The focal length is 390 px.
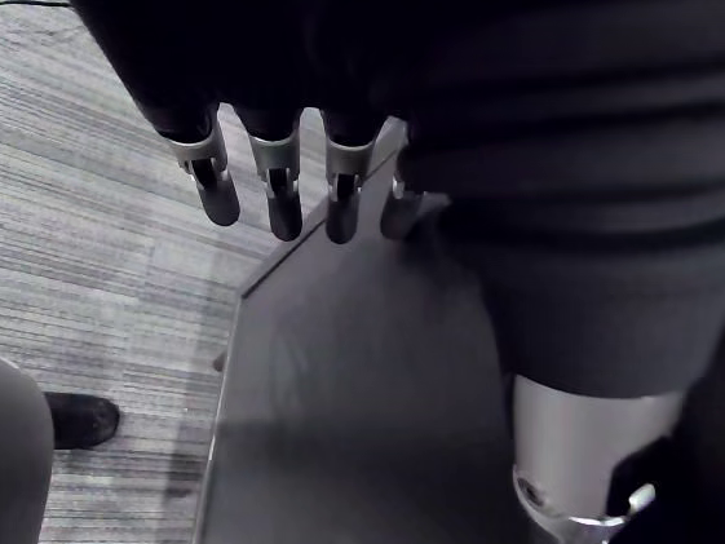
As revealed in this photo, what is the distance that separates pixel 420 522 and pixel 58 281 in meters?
0.598

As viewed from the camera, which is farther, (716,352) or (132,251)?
(132,251)

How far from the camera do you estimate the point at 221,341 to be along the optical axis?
609 millimetres

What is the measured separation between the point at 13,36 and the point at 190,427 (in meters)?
0.618

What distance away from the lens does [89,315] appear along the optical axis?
21.14 inches

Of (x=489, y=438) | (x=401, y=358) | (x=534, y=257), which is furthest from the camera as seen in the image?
(x=401, y=358)

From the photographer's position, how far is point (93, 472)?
1.650 ft

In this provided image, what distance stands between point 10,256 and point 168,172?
0.236 meters

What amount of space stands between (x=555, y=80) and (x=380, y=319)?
0.125 meters

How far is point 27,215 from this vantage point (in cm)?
52.9

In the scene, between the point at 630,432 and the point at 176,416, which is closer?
the point at 630,432

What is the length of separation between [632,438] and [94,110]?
74.5 centimetres

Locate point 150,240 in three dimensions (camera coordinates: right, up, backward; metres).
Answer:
(-0.321, 0.047, -0.592)

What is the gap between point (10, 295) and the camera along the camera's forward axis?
502 millimetres

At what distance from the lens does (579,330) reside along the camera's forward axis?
6.3 centimetres

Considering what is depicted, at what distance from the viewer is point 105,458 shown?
51.2 cm

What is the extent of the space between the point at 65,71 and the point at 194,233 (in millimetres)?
295

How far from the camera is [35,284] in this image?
0.516 metres

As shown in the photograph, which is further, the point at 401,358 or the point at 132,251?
the point at 132,251

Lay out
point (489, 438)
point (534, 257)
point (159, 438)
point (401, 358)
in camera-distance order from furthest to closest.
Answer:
point (159, 438), point (401, 358), point (489, 438), point (534, 257)

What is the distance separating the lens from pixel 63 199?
0.552 meters

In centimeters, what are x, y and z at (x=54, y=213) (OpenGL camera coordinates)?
(-42.7, 8.1, -54.4)

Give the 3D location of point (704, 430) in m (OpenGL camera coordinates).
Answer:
(0.063, -0.029, -0.070)
